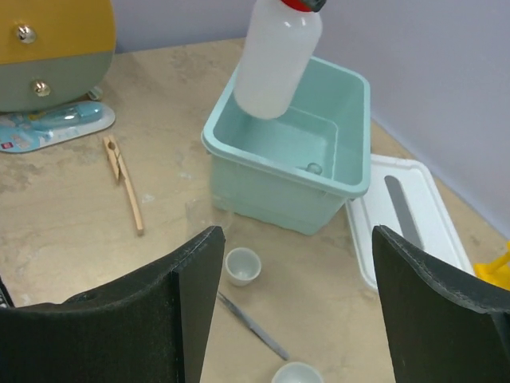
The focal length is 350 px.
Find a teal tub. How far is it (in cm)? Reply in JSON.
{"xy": [303, 175], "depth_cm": 40.8}
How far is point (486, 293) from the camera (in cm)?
7.7
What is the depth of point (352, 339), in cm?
45.5
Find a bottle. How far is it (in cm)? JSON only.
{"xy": [286, 25], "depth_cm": 26.2}
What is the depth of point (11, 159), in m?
0.46
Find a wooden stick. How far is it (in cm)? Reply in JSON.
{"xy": [117, 163], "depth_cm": 49.8}
